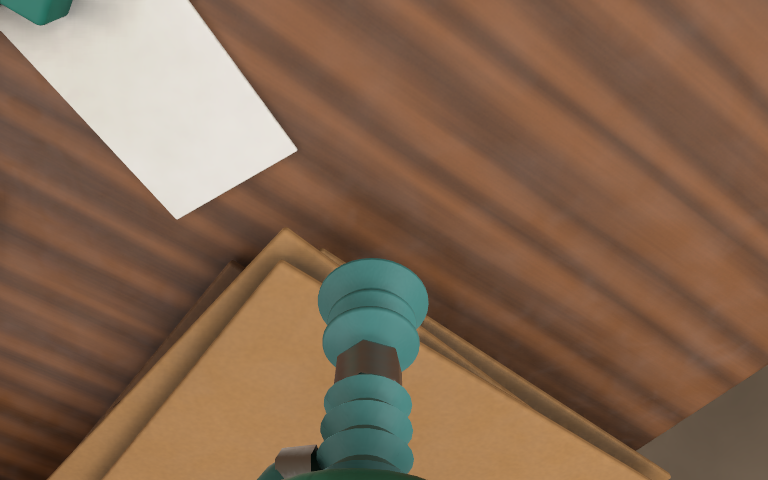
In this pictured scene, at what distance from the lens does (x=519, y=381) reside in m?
0.493

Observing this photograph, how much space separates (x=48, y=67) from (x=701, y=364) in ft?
1.974

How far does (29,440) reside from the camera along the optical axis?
605mm

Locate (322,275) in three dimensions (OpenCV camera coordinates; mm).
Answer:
(-45, 26, 404)

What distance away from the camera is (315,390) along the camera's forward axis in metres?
0.442

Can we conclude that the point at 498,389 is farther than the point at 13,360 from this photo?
No

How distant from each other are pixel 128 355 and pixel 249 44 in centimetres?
33.1

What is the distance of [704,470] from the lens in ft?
4.418

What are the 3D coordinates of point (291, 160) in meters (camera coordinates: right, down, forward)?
(-0.070, -0.060, 0.414)

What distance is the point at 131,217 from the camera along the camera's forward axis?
0.443 meters

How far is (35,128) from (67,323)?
195mm

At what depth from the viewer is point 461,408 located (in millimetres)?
455

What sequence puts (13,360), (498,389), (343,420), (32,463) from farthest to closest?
(32,463)
(13,360)
(498,389)
(343,420)

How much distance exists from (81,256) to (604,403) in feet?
1.680

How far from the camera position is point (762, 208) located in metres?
0.430

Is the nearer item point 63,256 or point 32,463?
point 63,256

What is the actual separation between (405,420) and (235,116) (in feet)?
1.115

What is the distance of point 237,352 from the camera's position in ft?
1.376

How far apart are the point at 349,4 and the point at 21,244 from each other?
339 mm

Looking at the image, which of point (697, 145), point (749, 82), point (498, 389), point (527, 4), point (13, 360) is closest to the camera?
point (527, 4)

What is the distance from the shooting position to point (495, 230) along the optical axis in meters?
0.445

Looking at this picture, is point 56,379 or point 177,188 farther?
point 56,379

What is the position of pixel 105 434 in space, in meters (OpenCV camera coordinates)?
(-0.250, 0.175, 0.493)
